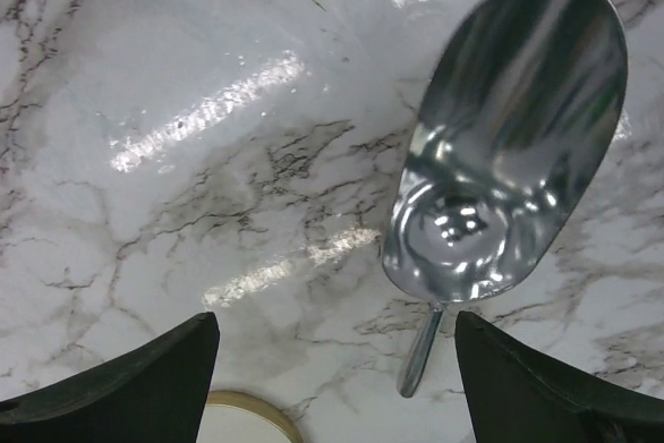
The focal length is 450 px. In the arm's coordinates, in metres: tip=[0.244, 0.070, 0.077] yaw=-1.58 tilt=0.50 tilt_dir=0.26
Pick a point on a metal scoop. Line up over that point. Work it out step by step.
Metal scoop: pixel (503, 161)
Going straight down, the gripper lands at: (359, 254)
Gap right in the image: about 0.050 m
Gap up in the image: about 0.053 m
Image right, in the arm's axes = (cos(yaw), sin(yaw)) = (cos(-1.58), sin(-1.58)) = (-0.009, -1.000)
Image up, in the arm's axes = (-sin(yaw), cos(yaw)) = (1.000, -0.009)
Move = gap right * image right + gap up * image up = 0.050 * (-0.009, -1.000) + 0.053 * (1.000, -0.009) = (0.053, -0.050) m
New position = tip + move = (0.244, 0.070) + (0.053, -0.050) = (0.297, 0.020) m
Distance to move = sqrt(0.053^2 + (-0.050)^2) = 0.073 m
Lined up to begin with (within 0.02 m)? 0.073 >= 0.02, so no
